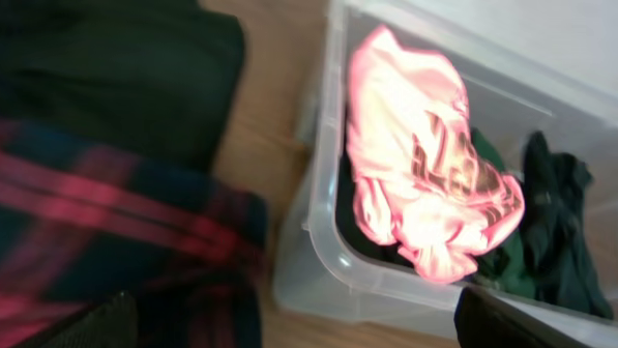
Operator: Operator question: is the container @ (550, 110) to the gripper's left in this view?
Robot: no
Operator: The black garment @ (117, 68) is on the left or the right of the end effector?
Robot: left
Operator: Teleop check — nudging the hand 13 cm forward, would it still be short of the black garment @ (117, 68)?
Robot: yes
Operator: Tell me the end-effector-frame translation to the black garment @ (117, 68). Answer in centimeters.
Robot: 13.9 cm to the left, 3.9 cm up and 21.4 cm forward
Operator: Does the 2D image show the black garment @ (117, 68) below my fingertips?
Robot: no
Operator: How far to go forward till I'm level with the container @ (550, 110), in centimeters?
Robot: approx. 30.9 cm
